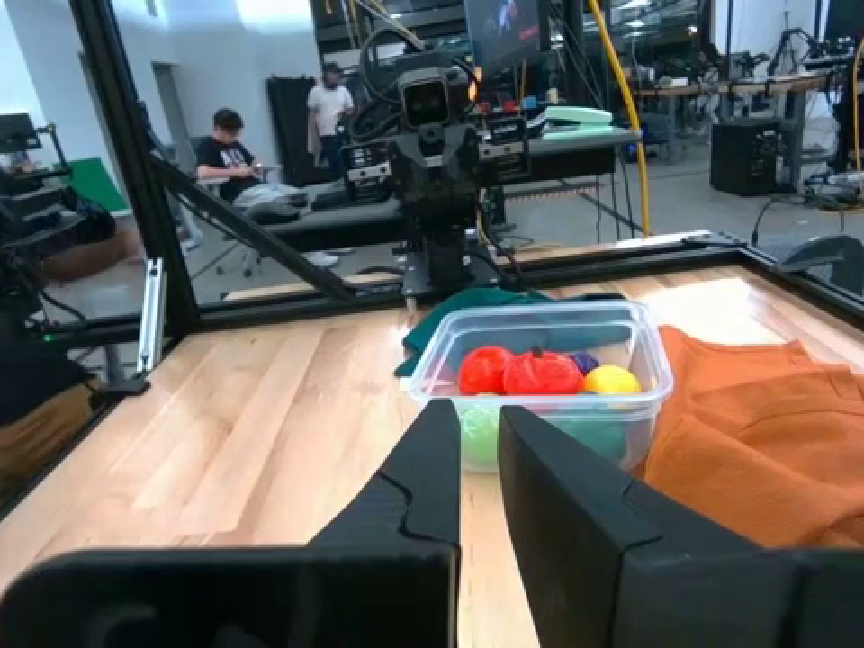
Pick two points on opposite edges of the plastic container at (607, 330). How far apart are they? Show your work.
Physical span ~ 16.5 cm
Edge pixels: (409, 387), (672, 384)
Span in the image = sqrt((672 - 409)**2 + (387 - 384)**2) = 263 px
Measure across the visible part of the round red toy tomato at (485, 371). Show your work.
Physical span ~ 3.3 cm
Edge pixels: (461, 364), (503, 377)
Span in the image = sqrt((503 - 461)**2 + (377 - 364)**2) = 44 px
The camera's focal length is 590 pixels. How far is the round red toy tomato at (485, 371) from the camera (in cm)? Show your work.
Distance = focal length * physical span / span in the image = 590 * 3.3 / 44 = 44.2 cm
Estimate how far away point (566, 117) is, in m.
1.093
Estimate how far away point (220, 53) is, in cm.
447.4
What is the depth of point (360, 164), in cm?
57.4
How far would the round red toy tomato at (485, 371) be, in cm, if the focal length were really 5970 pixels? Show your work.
Distance = focal length * physical span / span in the image = 5970 * 3.3 / 44 = 447.8 cm
